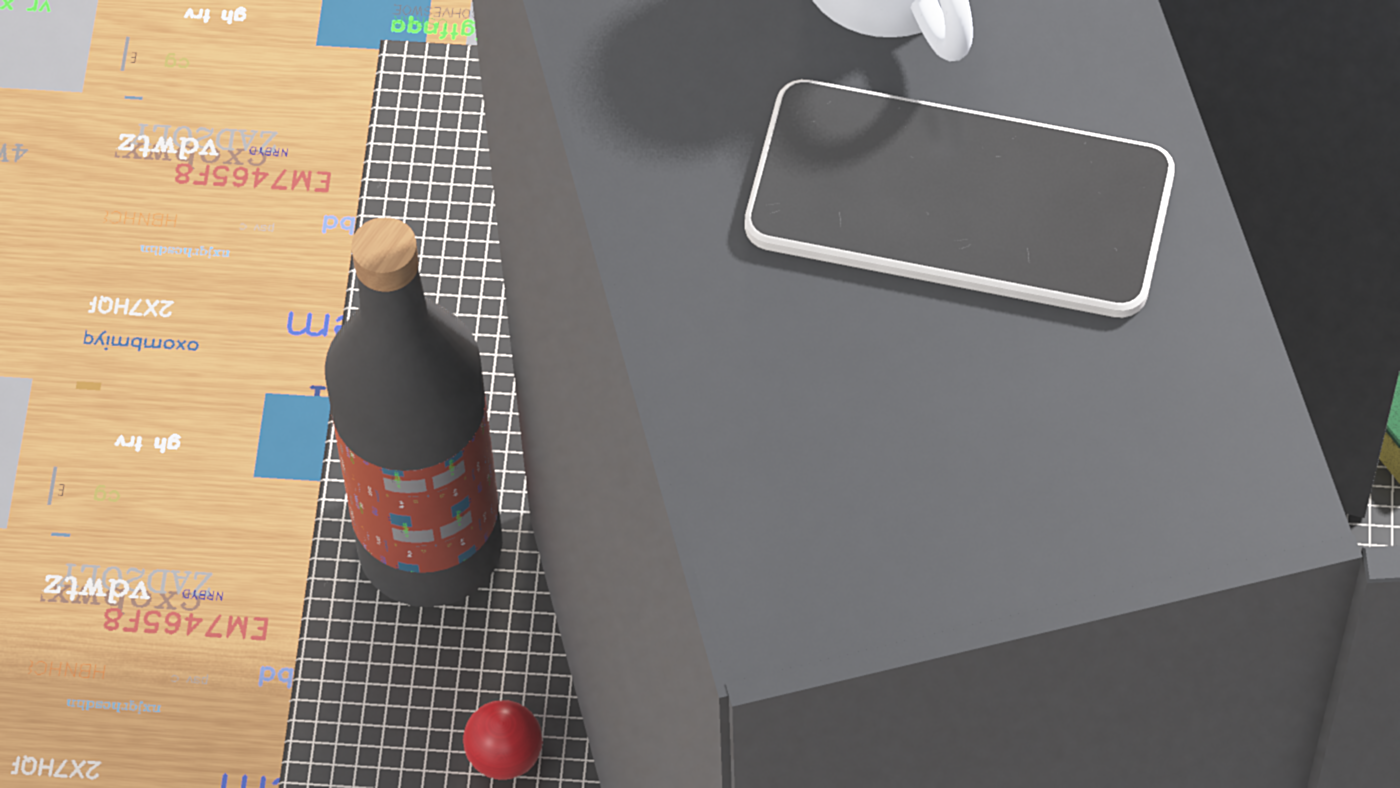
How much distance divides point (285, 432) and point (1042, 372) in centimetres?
153.0

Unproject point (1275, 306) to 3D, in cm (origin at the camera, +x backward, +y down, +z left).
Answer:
(-219.8, -4.2, -27.9)

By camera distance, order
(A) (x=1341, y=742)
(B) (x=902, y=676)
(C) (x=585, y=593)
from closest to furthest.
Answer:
(B) (x=902, y=676)
(A) (x=1341, y=742)
(C) (x=585, y=593)

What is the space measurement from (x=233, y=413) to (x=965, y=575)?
5.175 ft

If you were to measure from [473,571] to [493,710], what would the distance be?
0.088 meters

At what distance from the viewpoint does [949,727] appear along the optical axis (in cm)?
161.1

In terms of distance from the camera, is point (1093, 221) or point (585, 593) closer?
point (1093, 221)

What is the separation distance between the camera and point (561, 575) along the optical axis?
7.286ft

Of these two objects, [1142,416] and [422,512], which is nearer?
[1142,416]

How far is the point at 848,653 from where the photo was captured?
155.9cm

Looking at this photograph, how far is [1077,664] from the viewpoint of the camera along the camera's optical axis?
1.591m

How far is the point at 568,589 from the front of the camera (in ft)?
7.195

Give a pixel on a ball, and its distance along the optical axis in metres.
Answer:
(502,739), 2.263 metres

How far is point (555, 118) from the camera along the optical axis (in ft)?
5.478

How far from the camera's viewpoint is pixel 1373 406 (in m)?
2.253

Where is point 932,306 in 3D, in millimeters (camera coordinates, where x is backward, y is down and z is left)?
(-1625, -31, -83)

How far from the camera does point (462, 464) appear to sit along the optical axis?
2.228 metres
